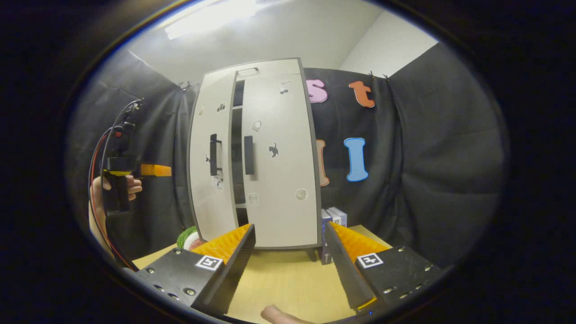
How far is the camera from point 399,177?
0.854 metres

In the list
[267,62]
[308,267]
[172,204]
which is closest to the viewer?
[308,267]

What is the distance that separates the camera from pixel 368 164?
0.874m

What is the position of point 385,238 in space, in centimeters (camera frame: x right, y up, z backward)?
(82.6, -70.8, -86.7)

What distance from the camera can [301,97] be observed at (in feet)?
1.730

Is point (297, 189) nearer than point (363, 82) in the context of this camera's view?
Yes

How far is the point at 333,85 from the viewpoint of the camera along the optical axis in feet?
2.893

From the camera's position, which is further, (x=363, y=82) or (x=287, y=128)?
(x=363, y=82)

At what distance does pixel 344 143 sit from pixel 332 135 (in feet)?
0.326

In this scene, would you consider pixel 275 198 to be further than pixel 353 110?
No

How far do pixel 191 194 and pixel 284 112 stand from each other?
1.774ft

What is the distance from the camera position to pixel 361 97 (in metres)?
0.870

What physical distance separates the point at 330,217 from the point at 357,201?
481 mm

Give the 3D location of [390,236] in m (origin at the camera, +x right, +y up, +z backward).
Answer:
(0.872, -0.690, -0.858)

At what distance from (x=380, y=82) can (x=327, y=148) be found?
88.2 centimetres

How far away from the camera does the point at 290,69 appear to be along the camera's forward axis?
54.7 centimetres

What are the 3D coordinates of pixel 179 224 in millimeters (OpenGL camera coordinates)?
(-828, -506, -767)

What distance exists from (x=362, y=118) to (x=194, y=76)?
2.209 metres

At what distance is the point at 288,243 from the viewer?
0.490 metres

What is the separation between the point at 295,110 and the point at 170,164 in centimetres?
96.6

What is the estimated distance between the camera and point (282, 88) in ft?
1.748

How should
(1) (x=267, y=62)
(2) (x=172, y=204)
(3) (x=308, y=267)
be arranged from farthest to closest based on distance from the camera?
(2) (x=172, y=204) → (1) (x=267, y=62) → (3) (x=308, y=267)

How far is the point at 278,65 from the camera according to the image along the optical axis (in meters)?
0.553
